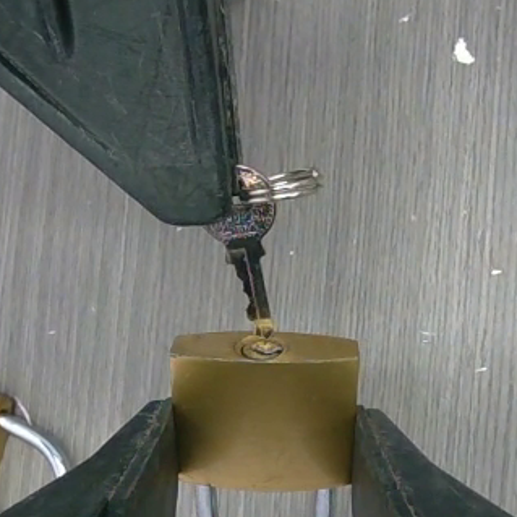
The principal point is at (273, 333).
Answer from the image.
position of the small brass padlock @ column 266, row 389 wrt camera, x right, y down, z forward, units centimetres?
(-0.1, 1.1, 13.3)

